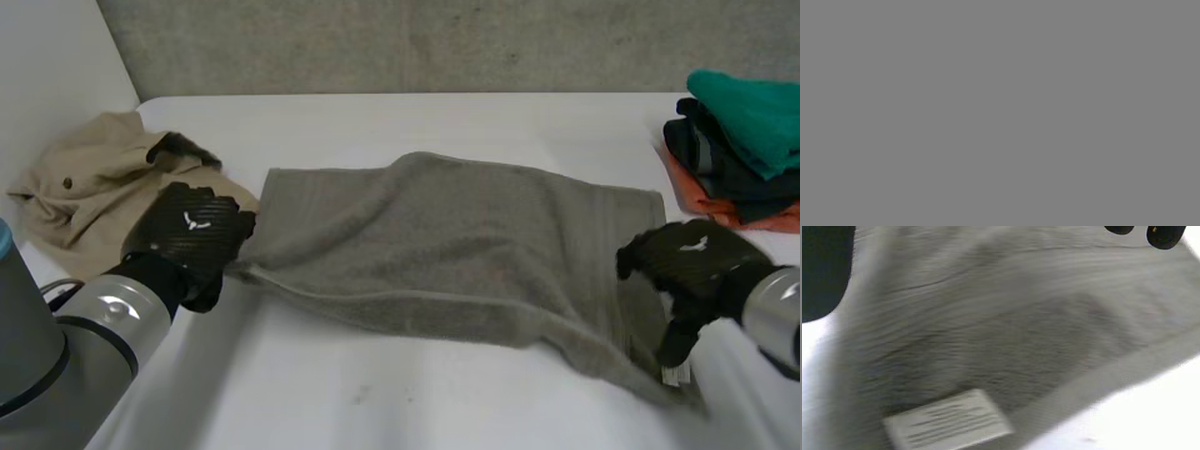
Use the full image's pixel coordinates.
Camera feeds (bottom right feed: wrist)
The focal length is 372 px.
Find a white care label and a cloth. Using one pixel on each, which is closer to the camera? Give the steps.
White care label: at (948, 424), depth ≈ 17.4 cm
Cloth: at (1038, 317), depth ≈ 23.9 cm
Comparison: 17.4 < 23.9
Closer: white care label
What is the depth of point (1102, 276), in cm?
29.6
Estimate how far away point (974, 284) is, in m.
0.231
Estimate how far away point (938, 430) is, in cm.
17.1
